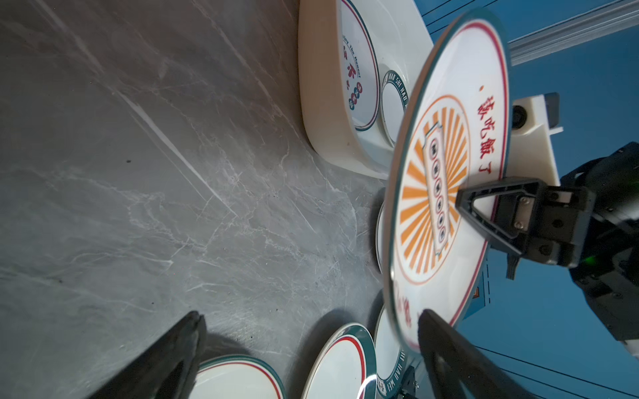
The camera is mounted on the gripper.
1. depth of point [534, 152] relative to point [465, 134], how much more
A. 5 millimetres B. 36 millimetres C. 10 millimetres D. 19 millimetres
B
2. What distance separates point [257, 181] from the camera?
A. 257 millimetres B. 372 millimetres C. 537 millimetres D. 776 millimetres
A
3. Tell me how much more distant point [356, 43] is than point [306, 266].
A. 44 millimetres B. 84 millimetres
B
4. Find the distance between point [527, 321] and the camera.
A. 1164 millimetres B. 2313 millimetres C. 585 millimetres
C
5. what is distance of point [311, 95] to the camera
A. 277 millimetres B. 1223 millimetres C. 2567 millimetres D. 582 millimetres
A
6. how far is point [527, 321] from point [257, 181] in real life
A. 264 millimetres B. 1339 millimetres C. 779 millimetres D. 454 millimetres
C
